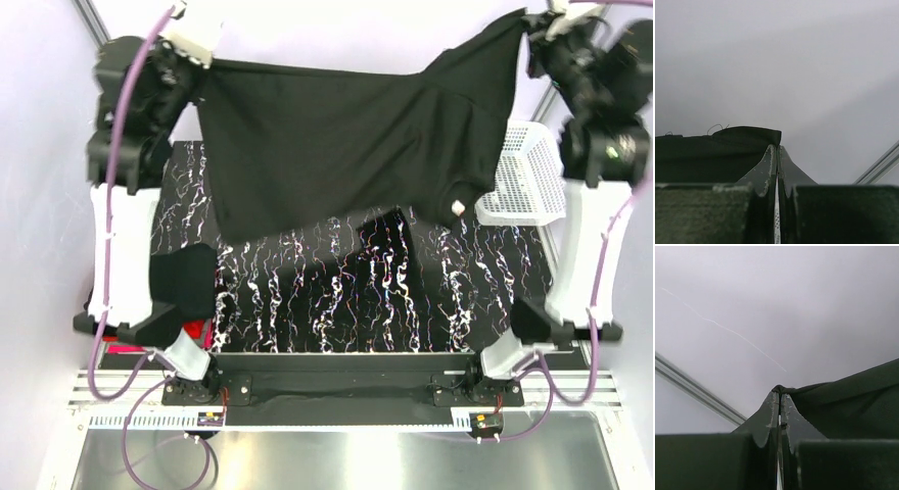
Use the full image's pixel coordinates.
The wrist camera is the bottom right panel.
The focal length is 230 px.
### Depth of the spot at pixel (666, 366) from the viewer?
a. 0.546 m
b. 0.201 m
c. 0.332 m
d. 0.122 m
a

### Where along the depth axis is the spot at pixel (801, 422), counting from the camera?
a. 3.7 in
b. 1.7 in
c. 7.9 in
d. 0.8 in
a

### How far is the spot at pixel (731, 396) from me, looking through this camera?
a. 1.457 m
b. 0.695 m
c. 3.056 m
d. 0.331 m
b

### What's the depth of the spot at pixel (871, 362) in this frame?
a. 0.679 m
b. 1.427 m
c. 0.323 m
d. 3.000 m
a

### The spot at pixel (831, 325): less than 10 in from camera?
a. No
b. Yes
a

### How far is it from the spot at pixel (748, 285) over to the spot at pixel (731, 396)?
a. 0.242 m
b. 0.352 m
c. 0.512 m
b

